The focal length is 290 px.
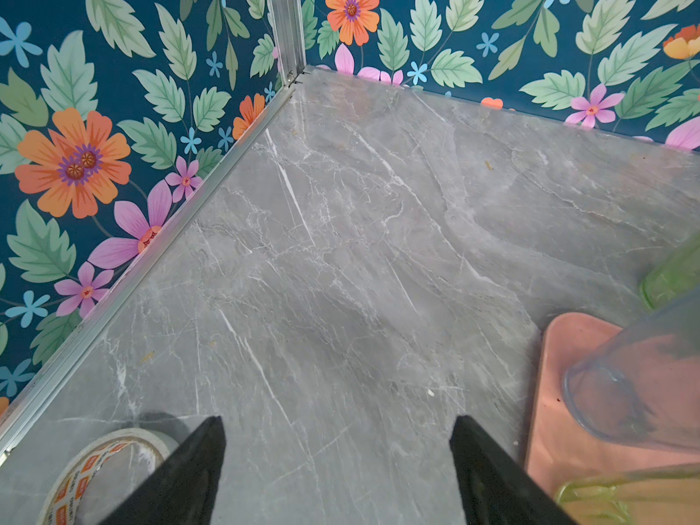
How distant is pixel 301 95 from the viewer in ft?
1.521

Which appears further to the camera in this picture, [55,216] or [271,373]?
[55,216]

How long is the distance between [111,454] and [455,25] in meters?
0.598

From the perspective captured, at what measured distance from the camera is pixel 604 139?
0.412 m

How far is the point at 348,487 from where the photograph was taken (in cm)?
21.7

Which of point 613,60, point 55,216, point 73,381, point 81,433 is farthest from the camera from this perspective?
point 613,60

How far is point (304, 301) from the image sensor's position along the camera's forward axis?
0.290 m

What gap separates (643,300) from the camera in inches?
11.55

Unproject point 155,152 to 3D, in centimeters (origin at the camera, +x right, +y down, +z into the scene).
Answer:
(-24.1, -12.8, 35.7)

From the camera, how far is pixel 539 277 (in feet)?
1.005

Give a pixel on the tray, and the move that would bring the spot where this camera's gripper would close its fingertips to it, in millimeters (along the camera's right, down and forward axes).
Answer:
[574,345], offset (202, 17, 172)

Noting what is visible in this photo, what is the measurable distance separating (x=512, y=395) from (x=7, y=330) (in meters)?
0.462

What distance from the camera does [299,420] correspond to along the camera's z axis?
0.238 m

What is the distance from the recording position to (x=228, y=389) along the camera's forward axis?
0.249 meters

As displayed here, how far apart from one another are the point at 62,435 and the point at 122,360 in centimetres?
6.3

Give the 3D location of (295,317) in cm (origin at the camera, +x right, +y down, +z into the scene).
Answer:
(-5.3, 5.0, 28.2)

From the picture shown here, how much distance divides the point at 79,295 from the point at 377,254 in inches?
13.16

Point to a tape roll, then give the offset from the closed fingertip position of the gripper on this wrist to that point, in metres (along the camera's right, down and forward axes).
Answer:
[105, 468], offset (-0.185, 0.097, 0.125)

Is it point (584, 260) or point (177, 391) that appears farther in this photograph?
point (584, 260)
